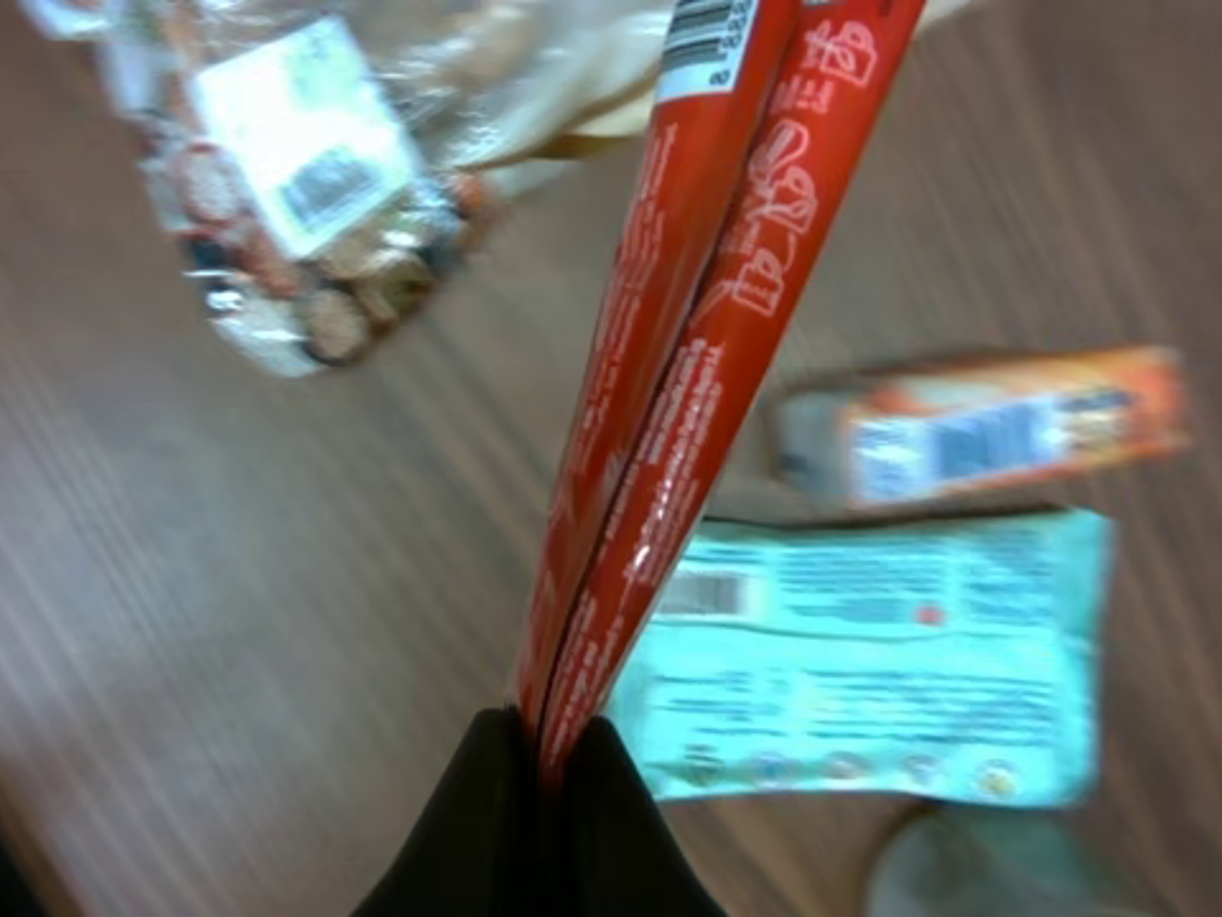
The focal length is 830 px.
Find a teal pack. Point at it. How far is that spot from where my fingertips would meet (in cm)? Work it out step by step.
Where the fingertips would meet: at (553, 758), depth ≈ 9.5 cm
Teal pack: at (864, 661), depth ≈ 21.3 cm
Forward = object depth - fingertip depth = 21.3 - 9.5 = 11.8 cm
Right of the fingertips ≈ 8.0 cm
Down from the fingertips ≈ 1.8 cm
Total distance = √(forward² + right² + down²) = √(11.8² + 8.0² + 1.8²) = 14.4 cm
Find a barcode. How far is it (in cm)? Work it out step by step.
Location: (334, 187)
Edges: (293, 215), (367, 162)
Span in pixels = √((367 - 293)² + (215 - 162)²) = 91 px
Real span ≈ 2.3 cm
Distance from the camera = focal length · real span / span in pixels = 830 · 2.3 / 91 = 21.0 cm
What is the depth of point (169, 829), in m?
0.245
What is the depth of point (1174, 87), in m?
0.220
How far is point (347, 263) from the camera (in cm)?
21.0
